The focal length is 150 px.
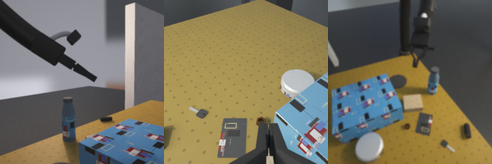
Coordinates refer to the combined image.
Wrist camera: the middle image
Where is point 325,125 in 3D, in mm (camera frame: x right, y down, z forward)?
(124, 68, 219)

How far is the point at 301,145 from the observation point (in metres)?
0.225

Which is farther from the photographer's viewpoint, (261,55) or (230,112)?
(261,55)

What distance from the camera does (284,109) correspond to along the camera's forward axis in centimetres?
24.5

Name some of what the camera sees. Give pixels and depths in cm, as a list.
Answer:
- nut [260,119]: 32.8 cm
- can [295,82]: 36.0 cm
- key [199,112]: 35.5 cm
- card [232,138]: 30.8 cm

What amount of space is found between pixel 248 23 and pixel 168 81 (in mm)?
408

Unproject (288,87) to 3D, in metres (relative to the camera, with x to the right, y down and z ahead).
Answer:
(0.103, 0.013, 0.351)

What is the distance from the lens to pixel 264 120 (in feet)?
1.056

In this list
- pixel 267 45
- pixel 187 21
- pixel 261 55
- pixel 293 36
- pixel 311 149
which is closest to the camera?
pixel 311 149

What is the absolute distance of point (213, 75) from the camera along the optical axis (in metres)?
0.445

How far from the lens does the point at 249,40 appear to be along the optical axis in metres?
0.567

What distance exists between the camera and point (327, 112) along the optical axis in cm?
23.6

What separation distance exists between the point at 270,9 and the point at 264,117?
620 mm

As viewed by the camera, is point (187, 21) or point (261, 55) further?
point (187, 21)

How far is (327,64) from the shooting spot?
1.489ft

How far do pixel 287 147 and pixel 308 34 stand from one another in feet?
1.532

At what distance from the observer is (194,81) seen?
434 millimetres

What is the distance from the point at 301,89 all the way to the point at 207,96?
23.6cm
